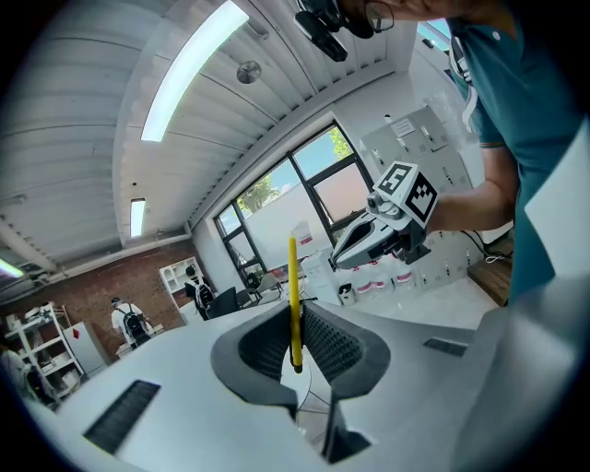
Between pixel (x=371, y=236) and pixel (x=323, y=277), the one lying at greater depth is pixel (x=323, y=277).
The distance from pixel (x=217, y=212) to pixel (x=286, y=188) is 2.17 m.
The distance from pixel (x=280, y=295) to pixel (x=323, y=277) is 0.88 m.
The distance from the camera to pixel (x=217, y=212) comes out to 3.51 m.
